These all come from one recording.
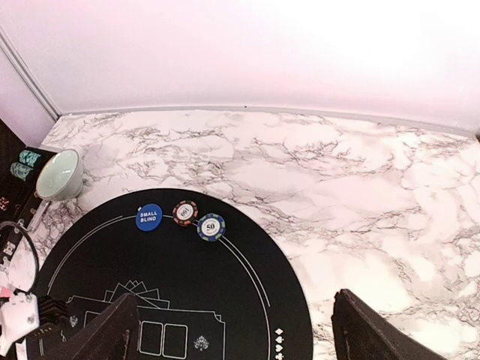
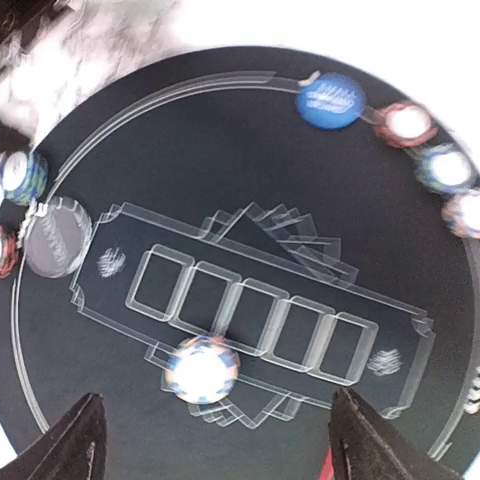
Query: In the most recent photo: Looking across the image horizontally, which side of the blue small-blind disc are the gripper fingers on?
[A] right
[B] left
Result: [B] left
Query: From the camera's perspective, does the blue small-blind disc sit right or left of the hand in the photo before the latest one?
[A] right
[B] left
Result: [B] left
